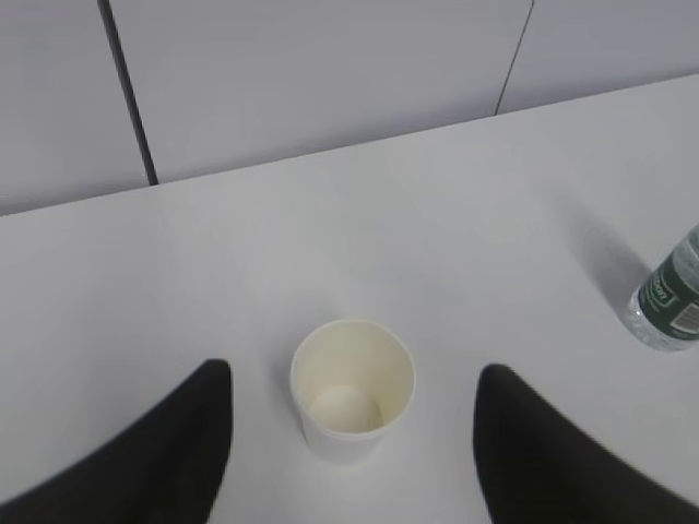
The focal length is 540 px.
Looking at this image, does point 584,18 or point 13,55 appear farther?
point 584,18

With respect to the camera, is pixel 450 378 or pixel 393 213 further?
pixel 393 213

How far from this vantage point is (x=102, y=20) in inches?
15.32

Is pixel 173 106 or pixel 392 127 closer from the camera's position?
pixel 173 106

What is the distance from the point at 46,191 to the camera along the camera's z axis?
0.485m

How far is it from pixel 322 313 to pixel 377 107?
0.248m

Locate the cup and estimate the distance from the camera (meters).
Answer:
(352, 385), 0.392 meters

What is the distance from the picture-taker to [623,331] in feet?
1.464

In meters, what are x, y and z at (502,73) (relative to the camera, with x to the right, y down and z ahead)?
(0.173, -0.193, 0.609)

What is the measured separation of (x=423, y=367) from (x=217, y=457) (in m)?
0.318

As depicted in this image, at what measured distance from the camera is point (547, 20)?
574 mm

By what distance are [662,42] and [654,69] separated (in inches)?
1.72

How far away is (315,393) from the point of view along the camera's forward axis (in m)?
0.378

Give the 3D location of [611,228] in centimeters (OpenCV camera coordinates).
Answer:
(25.1, -1.5, 52.0)

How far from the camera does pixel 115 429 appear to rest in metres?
0.362

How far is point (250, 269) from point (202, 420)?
364 mm

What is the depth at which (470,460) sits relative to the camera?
367 mm

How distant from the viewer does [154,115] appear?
462 millimetres
